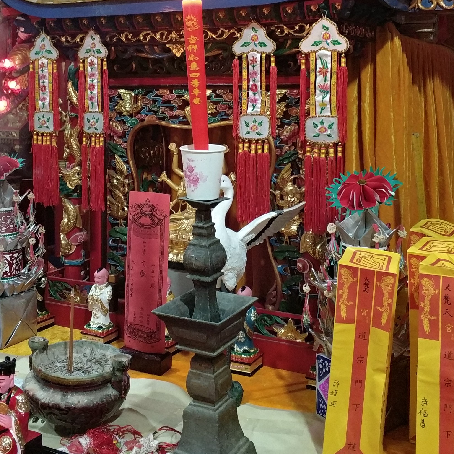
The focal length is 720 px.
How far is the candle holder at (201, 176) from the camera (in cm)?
111.2
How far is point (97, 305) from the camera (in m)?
1.71
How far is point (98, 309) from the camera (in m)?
1.71
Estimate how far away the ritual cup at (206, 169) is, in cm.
111.2
